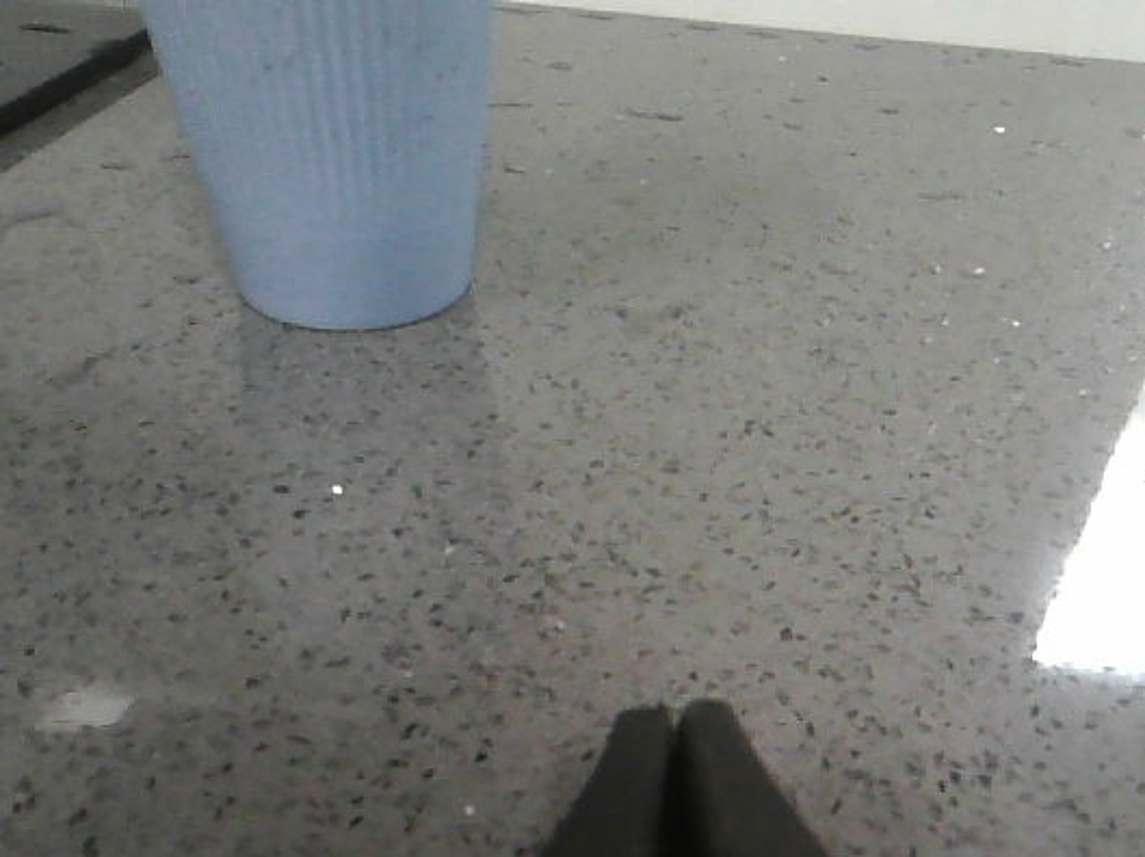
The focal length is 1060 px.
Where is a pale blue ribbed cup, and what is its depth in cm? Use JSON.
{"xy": [327, 152], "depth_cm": 21.6}
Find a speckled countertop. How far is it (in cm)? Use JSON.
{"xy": [851, 433], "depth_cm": 23.3}
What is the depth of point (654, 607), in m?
0.184
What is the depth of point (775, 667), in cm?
17.5
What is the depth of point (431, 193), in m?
0.235
